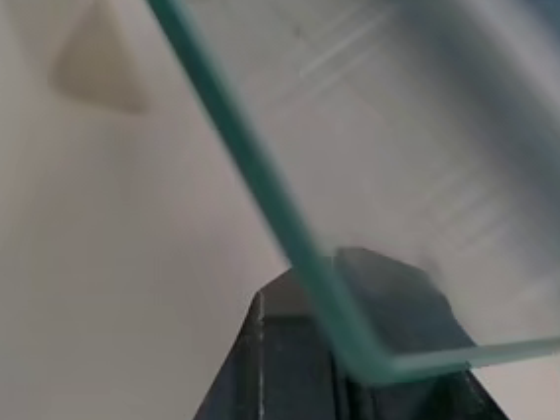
What's the depth to the point at (324, 415)?
Answer: 66 mm
Depth to the point at (81, 121), please.
Answer: 177 mm
Tell me the distance between the camera and the point at (367, 365).
Answer: 68 mm
Under 27 mm from the camera, the point at (381, 417)?
Answer: no
